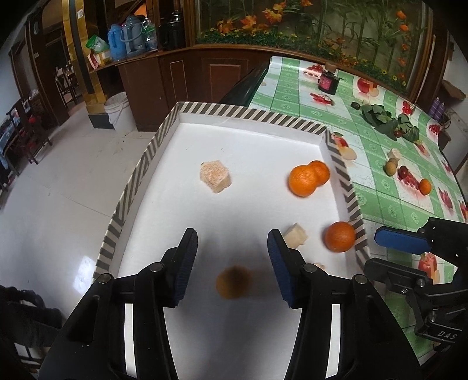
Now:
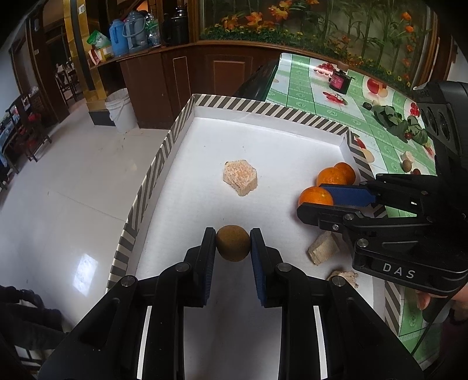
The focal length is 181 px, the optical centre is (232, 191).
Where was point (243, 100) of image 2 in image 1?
[223, 106]
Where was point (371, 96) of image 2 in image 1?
[362, 96]
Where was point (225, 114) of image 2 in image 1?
[207, 119]
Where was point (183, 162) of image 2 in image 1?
[167, 164]
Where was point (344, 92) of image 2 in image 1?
[333, 93]
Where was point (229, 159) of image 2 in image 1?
[205, 160]
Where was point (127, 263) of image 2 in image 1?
[115, 248]
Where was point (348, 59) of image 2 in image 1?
[342, 60]
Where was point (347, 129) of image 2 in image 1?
[324, 128]
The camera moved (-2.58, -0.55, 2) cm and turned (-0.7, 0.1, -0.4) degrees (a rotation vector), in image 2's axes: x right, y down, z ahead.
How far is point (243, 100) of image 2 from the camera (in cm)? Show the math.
In image 1: (223, 106)
Lens distortion: too large to triangulate
Depth by eye: about 20.4 cm
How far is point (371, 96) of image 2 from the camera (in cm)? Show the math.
In image 1: (362, 96)
Lens distortion: too large to triangulate
Depth by eye: about 39.8 cm
